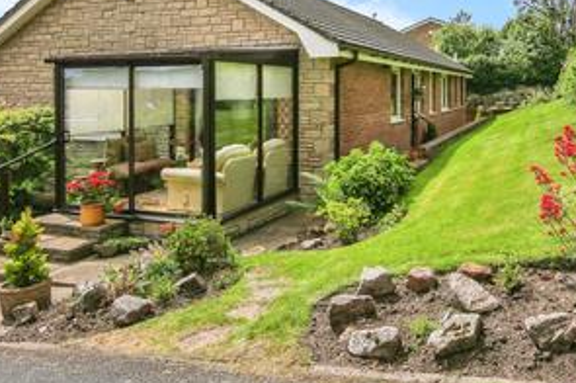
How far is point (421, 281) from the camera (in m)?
5.676
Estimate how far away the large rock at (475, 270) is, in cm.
564.8
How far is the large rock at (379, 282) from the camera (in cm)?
567.2
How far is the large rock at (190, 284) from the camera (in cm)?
669.9
